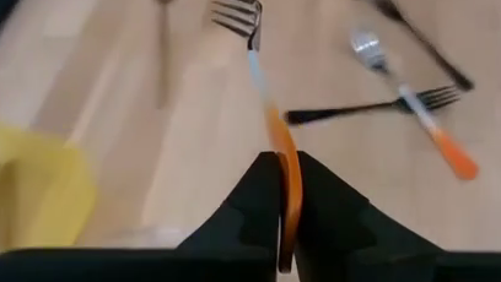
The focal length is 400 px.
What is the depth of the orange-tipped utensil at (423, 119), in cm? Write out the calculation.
Actual size: about 19.7 cm
Edges: (355, 32), (470, 178)
Size in pixels = sqrt((470 - 355)^2 + (178 - 32)^2) = 186 px
Distance = focal length * actual size / size in pixels = 400 * 19.7 / 186 = 42.4 cm
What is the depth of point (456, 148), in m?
0.379
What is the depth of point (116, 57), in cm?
45.5
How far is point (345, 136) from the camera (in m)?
0.390
